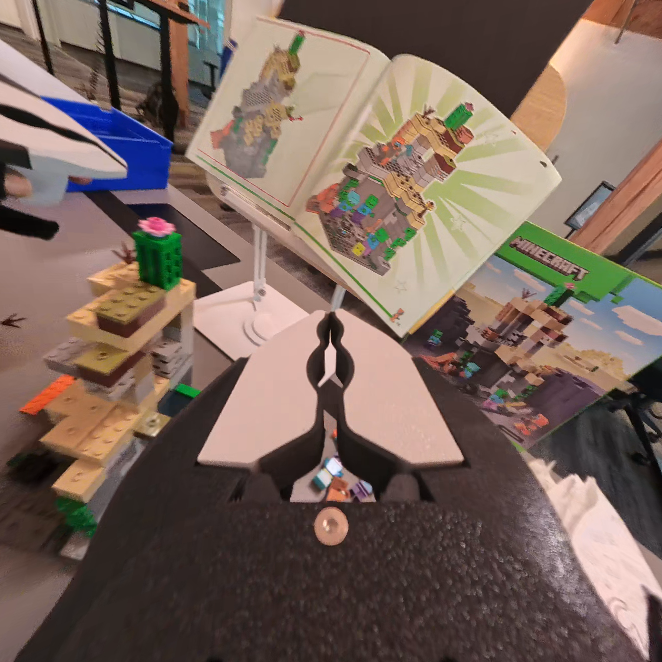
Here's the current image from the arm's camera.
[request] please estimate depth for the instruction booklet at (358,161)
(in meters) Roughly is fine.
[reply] 0.24 m
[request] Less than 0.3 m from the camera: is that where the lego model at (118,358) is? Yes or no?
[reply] yes
